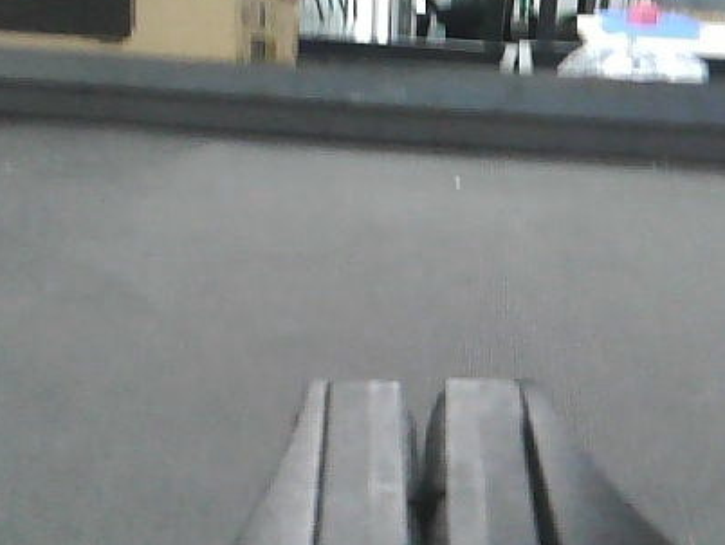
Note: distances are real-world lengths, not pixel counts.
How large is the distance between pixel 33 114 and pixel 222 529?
28.67 inches

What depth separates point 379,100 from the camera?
89.6 cm

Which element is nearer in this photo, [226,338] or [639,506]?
[639,506]

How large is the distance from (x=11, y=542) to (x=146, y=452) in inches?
2.72

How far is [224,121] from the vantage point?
940mm

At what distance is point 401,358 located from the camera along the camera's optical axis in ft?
1.620

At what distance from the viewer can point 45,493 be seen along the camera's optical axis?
1.243 ft

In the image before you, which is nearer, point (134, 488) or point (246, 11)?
point (134, 488)

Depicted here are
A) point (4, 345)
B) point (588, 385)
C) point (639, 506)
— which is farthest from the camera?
point (4, 345)

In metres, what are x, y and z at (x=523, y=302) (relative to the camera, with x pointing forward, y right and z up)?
(0.564, 0.103, -0.019)

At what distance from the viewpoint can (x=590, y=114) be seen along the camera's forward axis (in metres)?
0.863

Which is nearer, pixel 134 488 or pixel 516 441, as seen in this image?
pixel 516 441

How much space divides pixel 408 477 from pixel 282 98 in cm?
85.0

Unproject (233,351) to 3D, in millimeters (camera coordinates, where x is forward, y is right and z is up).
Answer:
(499, -70, -42)

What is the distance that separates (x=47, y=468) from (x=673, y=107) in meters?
0.673

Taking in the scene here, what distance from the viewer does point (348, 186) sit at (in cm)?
78.3

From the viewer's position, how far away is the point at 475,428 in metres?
0.102

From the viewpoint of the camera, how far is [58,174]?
797 millimetres

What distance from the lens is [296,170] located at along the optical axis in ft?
2.691

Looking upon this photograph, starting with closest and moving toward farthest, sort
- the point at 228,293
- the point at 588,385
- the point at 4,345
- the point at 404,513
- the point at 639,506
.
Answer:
the point at 404,513, the point at 639,506, the point at 588,385, the point at 4,345, the point at 228,293

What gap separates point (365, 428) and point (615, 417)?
1.185 feet

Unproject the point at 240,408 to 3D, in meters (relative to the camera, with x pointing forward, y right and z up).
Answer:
(0.443, -0.058, -0.065)

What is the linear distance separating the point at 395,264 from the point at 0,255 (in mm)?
266
